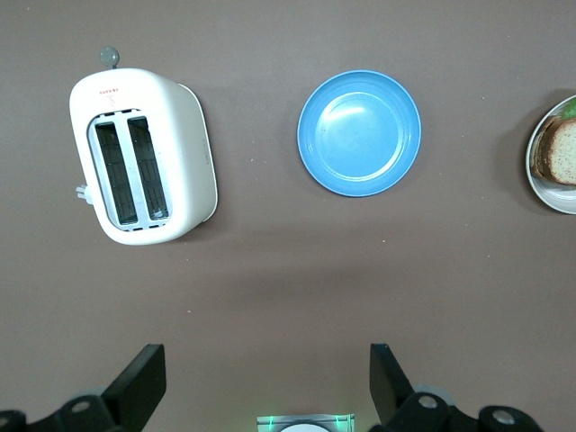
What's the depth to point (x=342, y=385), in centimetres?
67.5
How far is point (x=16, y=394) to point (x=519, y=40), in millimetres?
1113
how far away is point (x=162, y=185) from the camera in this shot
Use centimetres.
47.4
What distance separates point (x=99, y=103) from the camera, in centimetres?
41.8
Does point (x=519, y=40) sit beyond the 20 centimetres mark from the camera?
yes
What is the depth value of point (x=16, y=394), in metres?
0.690
